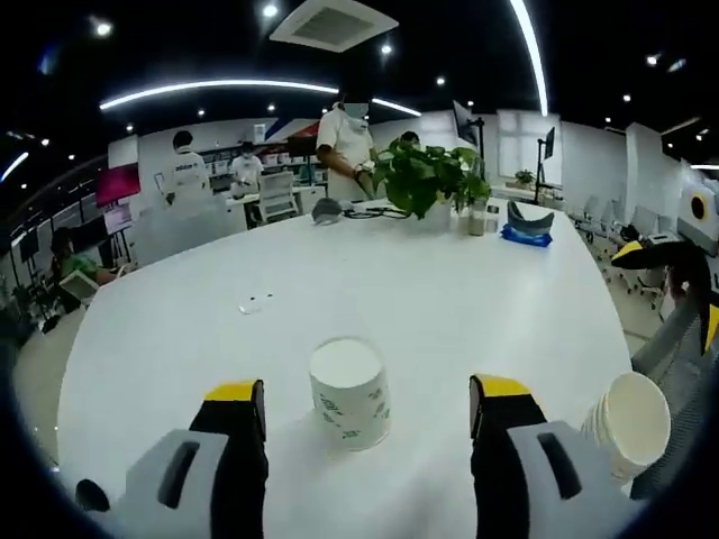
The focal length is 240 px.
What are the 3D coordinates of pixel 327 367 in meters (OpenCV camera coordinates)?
(-0.025, 0.067, 0.151)

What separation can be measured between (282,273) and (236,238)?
48.0cm

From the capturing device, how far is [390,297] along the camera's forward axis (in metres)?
0.392

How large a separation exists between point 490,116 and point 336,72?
3.671 m

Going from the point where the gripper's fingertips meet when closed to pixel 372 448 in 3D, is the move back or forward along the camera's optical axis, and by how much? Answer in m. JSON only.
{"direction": "forward", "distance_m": 0.036}

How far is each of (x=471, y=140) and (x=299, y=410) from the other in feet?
7.842

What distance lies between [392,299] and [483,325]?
0.152 meters

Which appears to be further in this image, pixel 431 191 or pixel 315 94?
pixel 315 94

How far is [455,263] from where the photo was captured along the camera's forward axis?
0.509 metres

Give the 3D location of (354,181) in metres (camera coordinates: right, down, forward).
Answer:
(-0.066, -0.555, 1.428)

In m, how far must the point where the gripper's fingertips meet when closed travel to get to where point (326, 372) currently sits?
0.037

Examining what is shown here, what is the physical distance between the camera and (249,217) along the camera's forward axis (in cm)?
272.0

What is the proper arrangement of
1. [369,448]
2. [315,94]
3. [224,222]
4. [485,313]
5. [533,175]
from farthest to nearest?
1. [315,94]
2. [533,175]
3. [224,222]
4. [485,313]
5. [369,448]

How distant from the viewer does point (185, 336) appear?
0.291 metres

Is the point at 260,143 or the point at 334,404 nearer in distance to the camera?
the point at 334,404

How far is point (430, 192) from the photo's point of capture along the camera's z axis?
674mm

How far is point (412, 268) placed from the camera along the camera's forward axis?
1.610 feet

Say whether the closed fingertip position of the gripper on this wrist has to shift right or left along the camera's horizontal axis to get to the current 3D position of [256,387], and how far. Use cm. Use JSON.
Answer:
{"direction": "left", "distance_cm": 5.1}

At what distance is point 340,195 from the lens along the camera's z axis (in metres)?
1.495

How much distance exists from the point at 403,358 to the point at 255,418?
21.2cm

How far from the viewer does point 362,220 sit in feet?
3.033

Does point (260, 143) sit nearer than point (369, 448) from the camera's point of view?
No

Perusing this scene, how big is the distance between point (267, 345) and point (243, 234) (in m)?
0.738

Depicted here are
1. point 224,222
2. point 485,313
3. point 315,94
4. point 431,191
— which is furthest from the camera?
point 315,94

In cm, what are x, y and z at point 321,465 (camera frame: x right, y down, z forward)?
(-3.5, 16.2, 14.4)

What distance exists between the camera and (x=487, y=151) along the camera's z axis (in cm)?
459.2

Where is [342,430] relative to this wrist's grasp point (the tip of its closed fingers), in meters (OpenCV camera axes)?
(-0.015, 0.072, 0.025)
